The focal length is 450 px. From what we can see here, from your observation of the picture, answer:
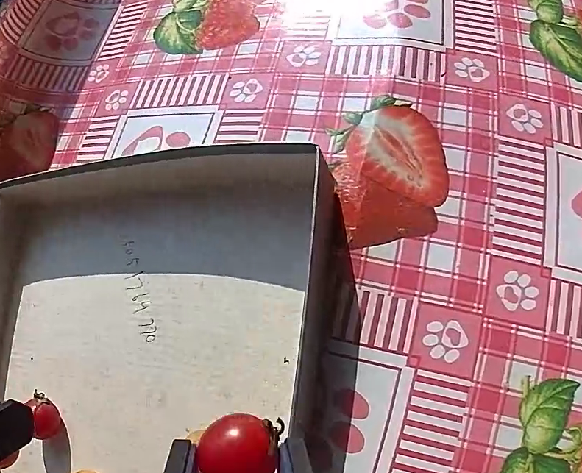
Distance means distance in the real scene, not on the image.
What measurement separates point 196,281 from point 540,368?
167 mm

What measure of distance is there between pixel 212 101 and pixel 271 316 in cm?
14.0

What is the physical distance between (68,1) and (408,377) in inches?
15.48

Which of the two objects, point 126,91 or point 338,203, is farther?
point 126,91

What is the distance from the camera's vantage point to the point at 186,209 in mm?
236

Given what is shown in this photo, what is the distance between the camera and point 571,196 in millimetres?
194

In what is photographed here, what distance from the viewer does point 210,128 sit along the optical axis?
10.21 inches

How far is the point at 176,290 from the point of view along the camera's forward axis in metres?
0.222

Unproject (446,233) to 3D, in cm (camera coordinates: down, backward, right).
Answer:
(-0.4, -20.3, 7.2)

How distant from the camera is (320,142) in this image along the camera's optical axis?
0.238m

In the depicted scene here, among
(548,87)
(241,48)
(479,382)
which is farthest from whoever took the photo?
(241,48)

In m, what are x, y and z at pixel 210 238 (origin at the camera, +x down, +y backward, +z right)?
(0.001, -0.227, -0.040)

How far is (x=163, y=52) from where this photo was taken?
298mm

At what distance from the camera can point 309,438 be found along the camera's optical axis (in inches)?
7.25

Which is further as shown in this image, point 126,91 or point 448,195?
point 126,91

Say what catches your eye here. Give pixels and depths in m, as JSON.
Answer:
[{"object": "shallow white box", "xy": [157, 163], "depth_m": 0.222}]

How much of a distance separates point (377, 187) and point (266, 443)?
14.2 centimetres

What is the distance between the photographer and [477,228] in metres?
0.201
